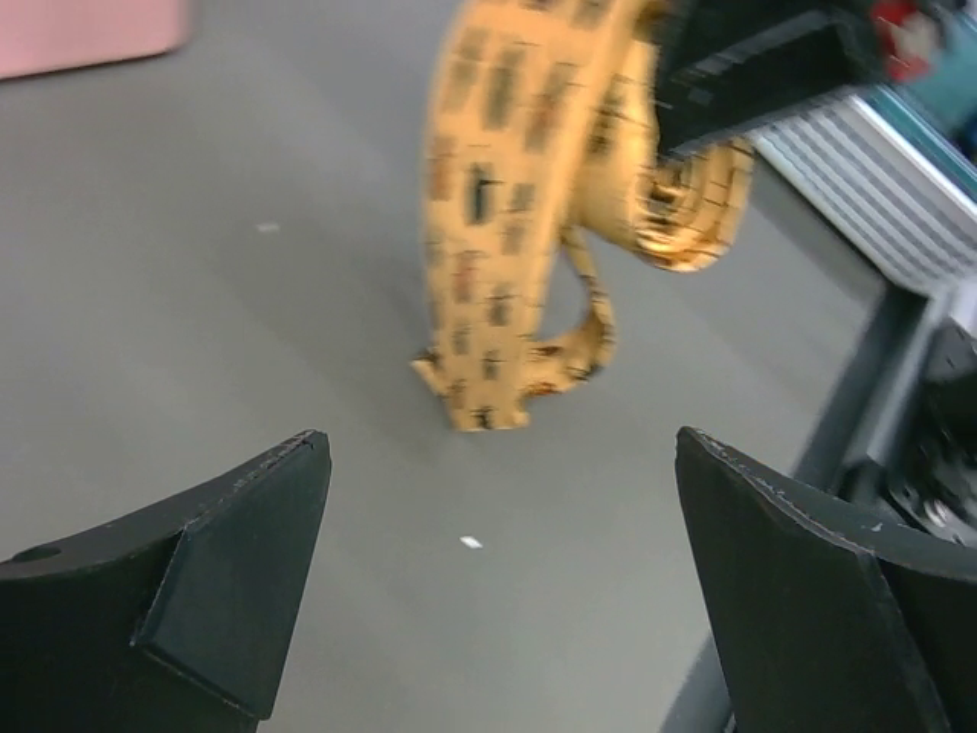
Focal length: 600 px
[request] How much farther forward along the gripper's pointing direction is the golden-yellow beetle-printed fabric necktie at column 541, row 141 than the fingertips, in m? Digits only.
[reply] 0.099
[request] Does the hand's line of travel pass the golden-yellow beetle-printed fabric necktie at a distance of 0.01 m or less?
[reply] No
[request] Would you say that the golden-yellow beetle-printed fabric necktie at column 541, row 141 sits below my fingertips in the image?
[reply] No
